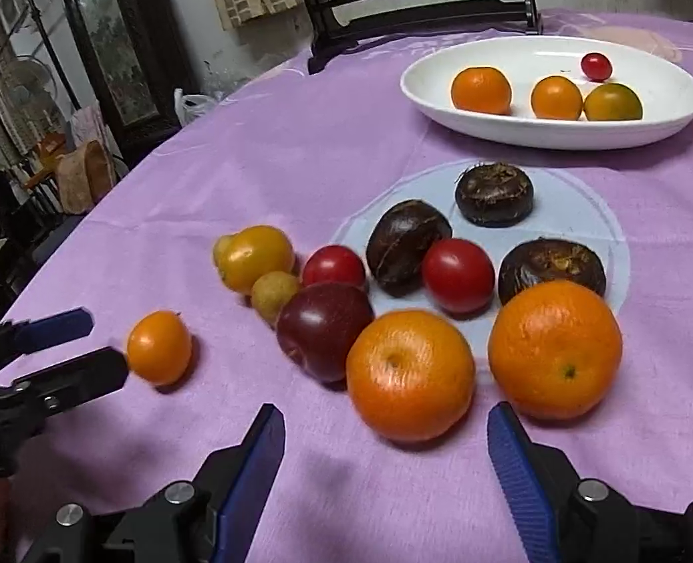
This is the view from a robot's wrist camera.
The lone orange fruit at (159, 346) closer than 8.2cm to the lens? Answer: no
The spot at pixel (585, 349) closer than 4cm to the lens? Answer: no
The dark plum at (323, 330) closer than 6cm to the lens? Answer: no
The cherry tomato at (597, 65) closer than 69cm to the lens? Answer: yes
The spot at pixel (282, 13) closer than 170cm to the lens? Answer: yes
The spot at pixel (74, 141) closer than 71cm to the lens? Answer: no
